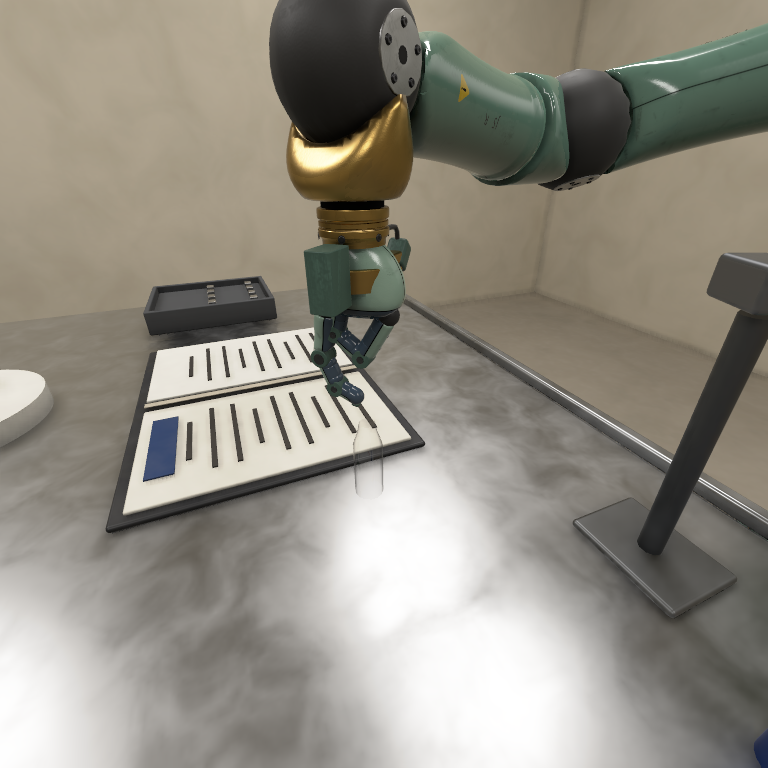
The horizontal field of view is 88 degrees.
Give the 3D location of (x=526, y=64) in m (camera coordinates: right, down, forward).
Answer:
(1.079, -2.419, 2.990)

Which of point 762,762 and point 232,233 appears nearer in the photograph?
point 762,762

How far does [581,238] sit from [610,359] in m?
1.342

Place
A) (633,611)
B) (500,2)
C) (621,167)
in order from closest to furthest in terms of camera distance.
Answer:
1. (633,611)
2. (621,167)
3. (500,2)

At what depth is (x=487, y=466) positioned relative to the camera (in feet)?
1.488

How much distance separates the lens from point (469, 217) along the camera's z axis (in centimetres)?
337.1

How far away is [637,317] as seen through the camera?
3.054 m

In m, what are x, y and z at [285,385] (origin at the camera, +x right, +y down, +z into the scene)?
(-0.149, 0.002, 0.599)

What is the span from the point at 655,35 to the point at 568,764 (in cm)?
380.0

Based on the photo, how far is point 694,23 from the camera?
2369mm

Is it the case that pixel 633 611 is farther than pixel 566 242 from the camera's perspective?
No

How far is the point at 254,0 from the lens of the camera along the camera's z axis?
7.393 feet

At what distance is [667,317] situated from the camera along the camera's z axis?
2.845 meters

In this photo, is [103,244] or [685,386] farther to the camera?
[103,244]

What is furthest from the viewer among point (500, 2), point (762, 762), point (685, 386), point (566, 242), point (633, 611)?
point (566, 242)

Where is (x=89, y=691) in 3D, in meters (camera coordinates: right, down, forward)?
(-0.195, 0.204, 0.262)

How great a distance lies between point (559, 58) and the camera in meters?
3.066

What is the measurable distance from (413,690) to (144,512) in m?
0.294

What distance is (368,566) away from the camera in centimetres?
34.2

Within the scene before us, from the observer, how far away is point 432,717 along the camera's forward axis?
24.8 cm

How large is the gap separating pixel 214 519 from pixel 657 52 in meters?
3.727

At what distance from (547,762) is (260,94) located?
10.251 feet

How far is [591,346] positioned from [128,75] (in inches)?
129.43
